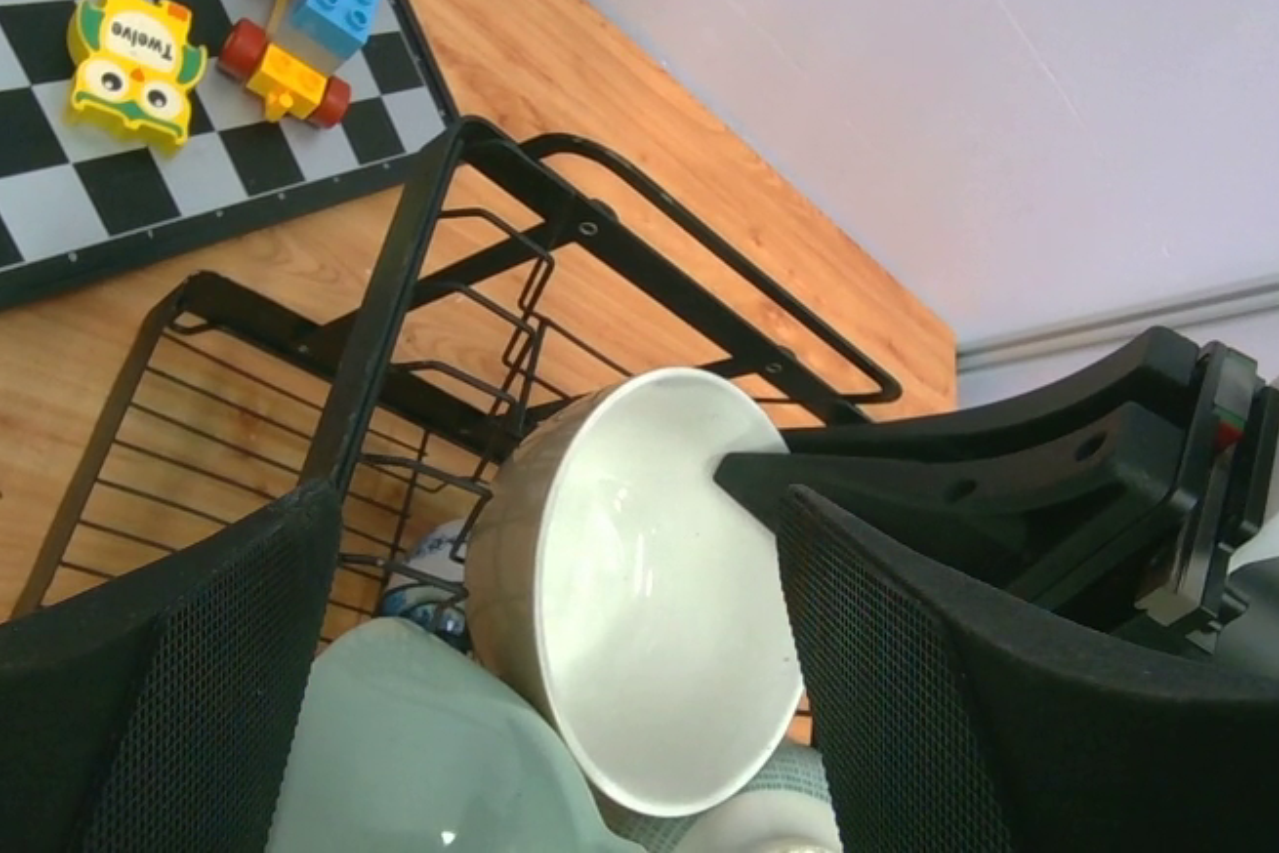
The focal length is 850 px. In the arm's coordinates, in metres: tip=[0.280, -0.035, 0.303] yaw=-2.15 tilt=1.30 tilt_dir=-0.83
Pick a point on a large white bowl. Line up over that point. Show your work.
Large white bowl: at (625, 600)
Spot straight below the gripper: (106, 593)
Error right in the image ≈ 0.086 m
Error up in the image ≈ -0.007 m
Image right, in the arm's axes = (cos(yaw), sin(yaw)) = (cos(-2.15), sin(-2.15)) = (-0.547, -0.837)
Image up, in the arm's axes = (-sin(yaw), cos(yaw)) = (0.837, -0.547)
Move = error right × image right + error up × image up = 0.086 × (-0.547, -0.837) + (-0.007) × (0.837, -0.547) = (-0.053, -0.068) m
New position = tip + move = (0.280, -0.035) + (-0.053, -0.068) = (0.227, -0.103) m
Distance to move = √((-0.053)² + (-0.068)²) = 0.086 m
Lined up before moving (within 0.02 m)? 0.086 ≥ 0.02, so no
